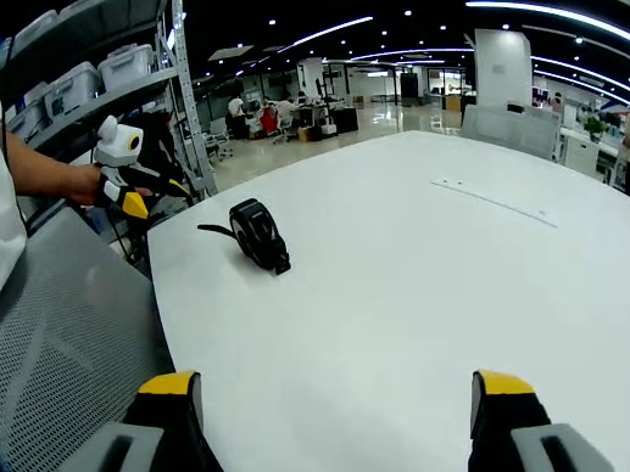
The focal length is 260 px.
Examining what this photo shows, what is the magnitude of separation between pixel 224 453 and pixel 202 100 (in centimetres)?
687.8

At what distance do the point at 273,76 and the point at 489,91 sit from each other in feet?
16.704

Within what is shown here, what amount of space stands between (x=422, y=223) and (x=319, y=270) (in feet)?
0.614

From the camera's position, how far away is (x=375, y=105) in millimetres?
5405

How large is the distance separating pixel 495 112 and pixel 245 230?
3.853 ft

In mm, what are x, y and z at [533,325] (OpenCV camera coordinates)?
(229, 91, 187)

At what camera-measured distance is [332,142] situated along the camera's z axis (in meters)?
4.090

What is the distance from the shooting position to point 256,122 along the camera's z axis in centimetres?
526.2

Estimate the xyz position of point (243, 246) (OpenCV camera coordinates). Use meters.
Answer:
(-0.107, 0.014, 0.374)

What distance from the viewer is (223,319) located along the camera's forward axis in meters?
0.283

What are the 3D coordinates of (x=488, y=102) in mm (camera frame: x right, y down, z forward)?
(3604, -2996, 4086)

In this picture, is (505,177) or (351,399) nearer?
(351,399)

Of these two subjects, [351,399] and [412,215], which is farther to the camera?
[412,215]

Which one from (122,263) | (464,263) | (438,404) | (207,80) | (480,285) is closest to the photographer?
(438,404)

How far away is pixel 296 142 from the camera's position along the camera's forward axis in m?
4.549

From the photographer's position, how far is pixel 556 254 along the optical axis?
261mm

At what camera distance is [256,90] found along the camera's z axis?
5.661 m

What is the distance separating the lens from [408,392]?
0.571 feet

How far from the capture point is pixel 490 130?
2.929ft

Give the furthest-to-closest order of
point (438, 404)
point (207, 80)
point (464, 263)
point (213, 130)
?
point (207, 80) → point (213, 130) → point (464, 263) → point (438, 404)

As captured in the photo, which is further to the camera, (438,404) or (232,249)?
(232,249)

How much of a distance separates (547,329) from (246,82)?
6.987m

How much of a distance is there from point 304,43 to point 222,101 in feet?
8.013
